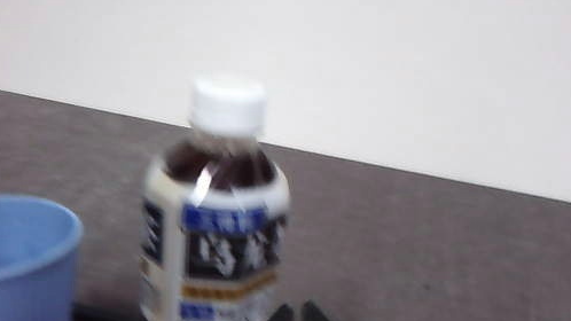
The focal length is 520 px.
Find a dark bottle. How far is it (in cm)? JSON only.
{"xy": [214, 195], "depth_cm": 19.8}
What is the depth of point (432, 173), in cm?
72.3
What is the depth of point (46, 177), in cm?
56.2
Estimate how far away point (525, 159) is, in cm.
69.3
